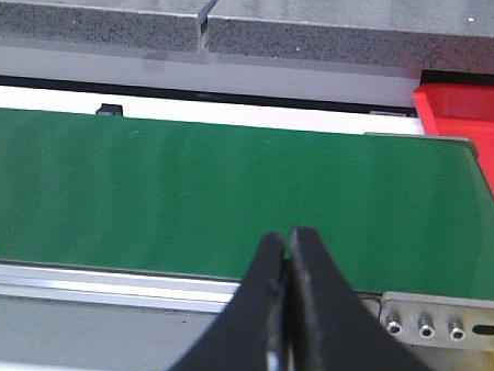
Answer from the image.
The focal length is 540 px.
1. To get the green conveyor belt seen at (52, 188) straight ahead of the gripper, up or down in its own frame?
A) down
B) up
A
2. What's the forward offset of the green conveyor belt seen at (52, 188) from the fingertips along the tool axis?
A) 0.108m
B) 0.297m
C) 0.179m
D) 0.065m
C
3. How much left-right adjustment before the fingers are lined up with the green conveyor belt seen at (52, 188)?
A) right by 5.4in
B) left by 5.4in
B
